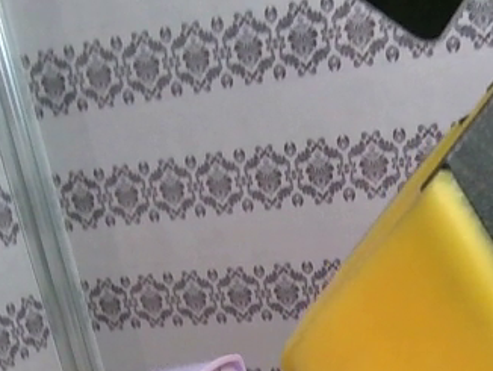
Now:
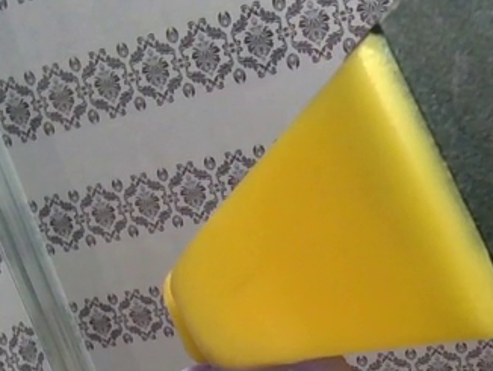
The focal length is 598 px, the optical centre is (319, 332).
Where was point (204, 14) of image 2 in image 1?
[252, 7]
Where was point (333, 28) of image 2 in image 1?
[378, 34]
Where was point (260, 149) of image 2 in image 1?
[292, 147]
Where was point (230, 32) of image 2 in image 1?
[275, 28]
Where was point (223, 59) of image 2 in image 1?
[264, 54]
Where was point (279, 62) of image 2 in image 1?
[320, 63]
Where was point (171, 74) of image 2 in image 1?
[211, 64]
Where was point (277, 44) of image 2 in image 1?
[320, 45]
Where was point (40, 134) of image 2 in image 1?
[72, 108]
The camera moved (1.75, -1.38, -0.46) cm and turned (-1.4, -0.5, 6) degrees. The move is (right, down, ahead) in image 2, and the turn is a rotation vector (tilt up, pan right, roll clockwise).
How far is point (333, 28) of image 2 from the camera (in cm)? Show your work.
Same point in image 1: (378, 34)
Lens distortion: small
With the camera's turn undone = (378, 34) rotated by (1.4, 0.5, -6) degrees = (351, 10)
Parallax in x = 351 − 333 = 18 px
Pixels from centre = 351 − 319 = 32 px
Depth = (focal length × move right − pixels from centre × move ahead) ÷ parallax = (598 × 1.75 − 32 × (-0.46)) ÷ 18 = (1046.5 − (-14.72)) ÷ 18 = 1061.22 ÷ 18 = 59.0 cm
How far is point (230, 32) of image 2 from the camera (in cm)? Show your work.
Same point in image 1: (275, 28)
Lens distortion: small
With the camera's turn undone = (275, 28) rotated by (1.4, 0.5, -6) degrees = (247, 16)
Parallax in x = 247 − 230 = 17 px
Pixels from centre = 247 − 319 = -72 px
Depth = (focal length × move right − pixels from centre × move ahead) ÷ parallax = (598 × 1.75 − (-72) × (-0.46)) ÷ 17 = (1046.5 − 33.12) ÷ 17 = 1013.38 ÷ 17 = 59.6 cm
